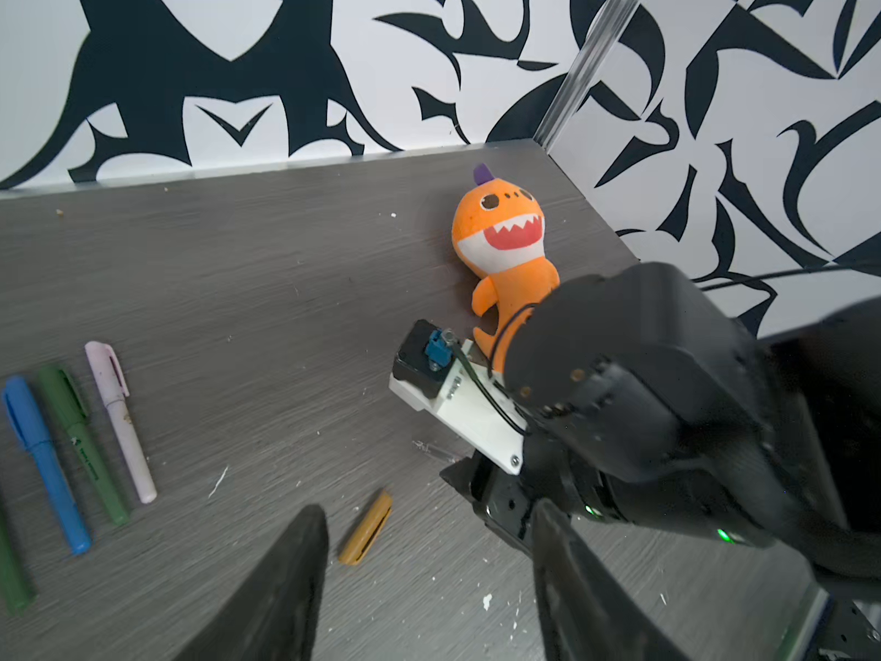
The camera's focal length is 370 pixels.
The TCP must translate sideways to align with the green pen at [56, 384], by 29.0 centimeters left.
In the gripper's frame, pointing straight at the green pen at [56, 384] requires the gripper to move down.
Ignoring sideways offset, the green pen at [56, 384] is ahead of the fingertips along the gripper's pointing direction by 18.1 centimeters.
